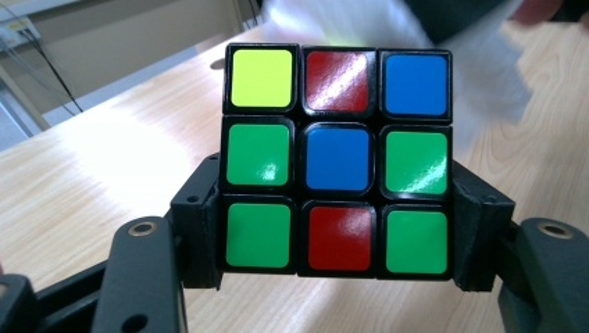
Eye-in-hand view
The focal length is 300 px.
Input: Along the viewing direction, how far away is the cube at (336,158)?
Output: 8.1 cm
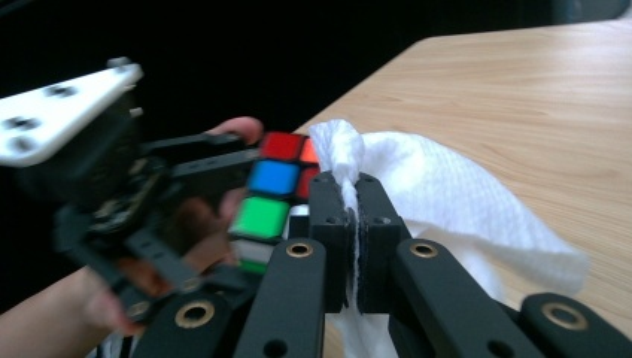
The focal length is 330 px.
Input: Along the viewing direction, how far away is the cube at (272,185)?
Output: 12.6 cm
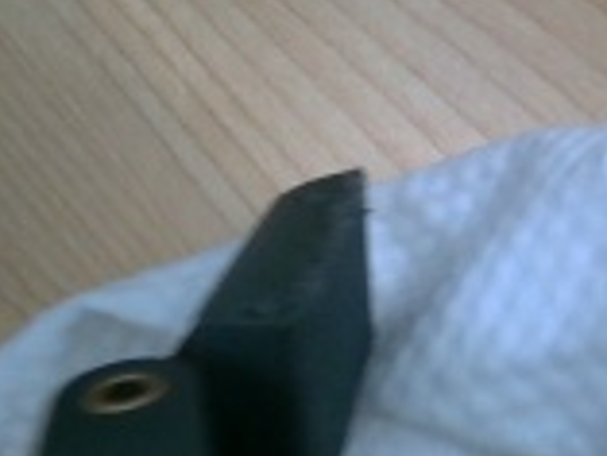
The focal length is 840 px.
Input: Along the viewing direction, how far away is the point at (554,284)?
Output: 9.0 cm
